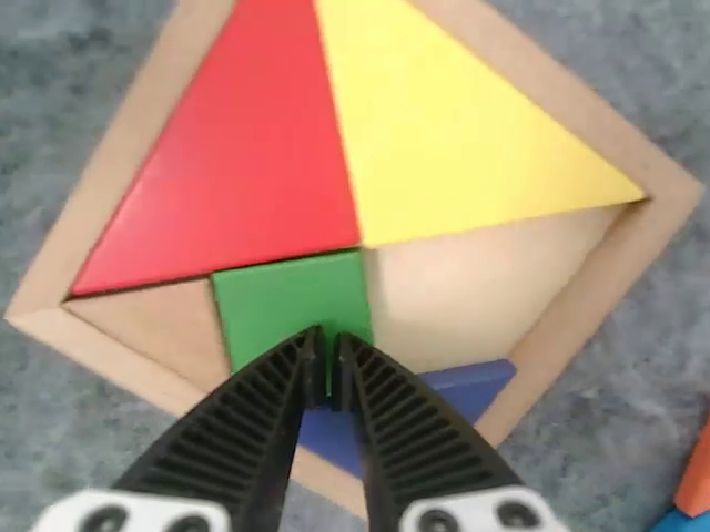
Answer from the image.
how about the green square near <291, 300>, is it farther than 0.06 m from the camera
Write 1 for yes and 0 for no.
1

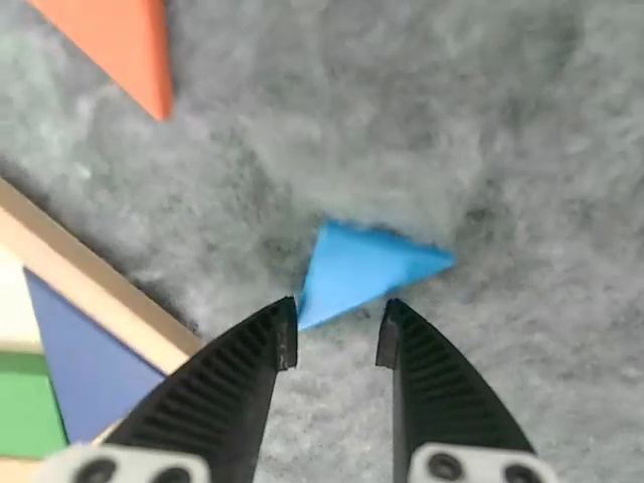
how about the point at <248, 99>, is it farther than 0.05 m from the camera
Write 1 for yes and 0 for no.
1

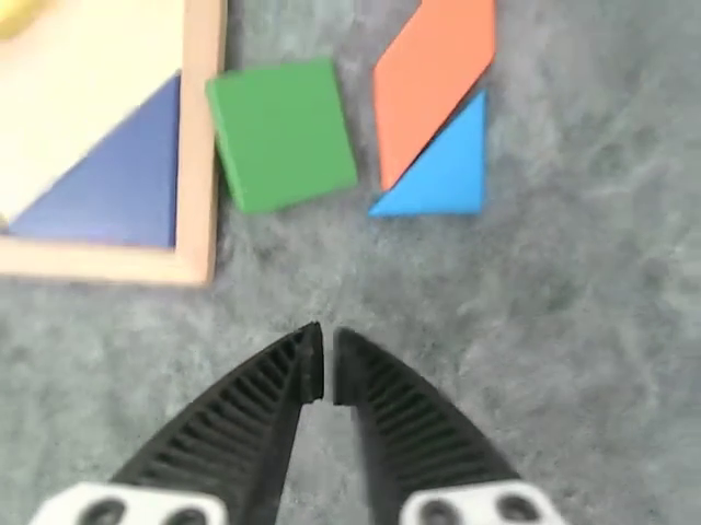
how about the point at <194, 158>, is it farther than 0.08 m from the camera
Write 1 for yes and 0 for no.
1

